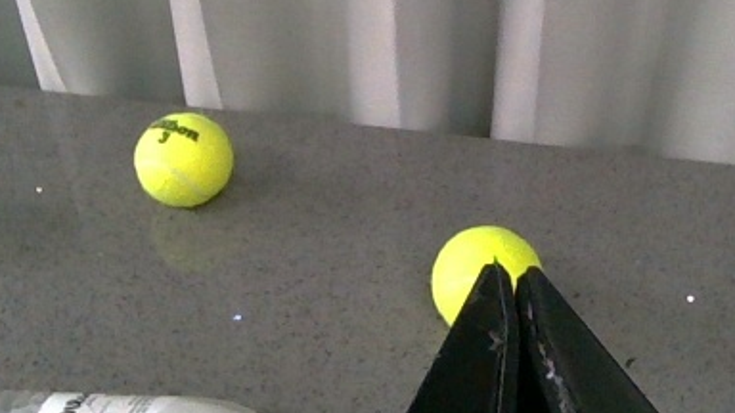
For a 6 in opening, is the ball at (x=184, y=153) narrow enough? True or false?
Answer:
true
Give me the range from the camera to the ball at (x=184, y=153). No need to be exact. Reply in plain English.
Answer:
Looking through the camera, the ball at (x=184, y=153) is about 53 cm away.
